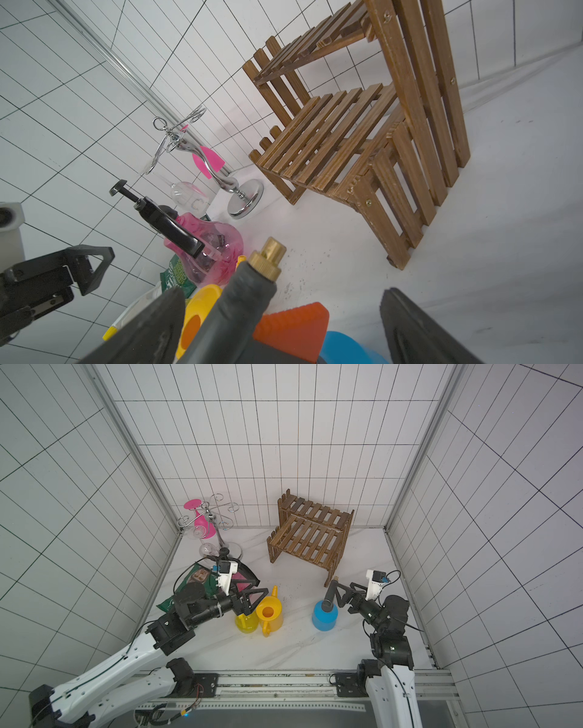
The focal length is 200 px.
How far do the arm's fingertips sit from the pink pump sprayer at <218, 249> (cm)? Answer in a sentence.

I'd put it at 42.7 cm.

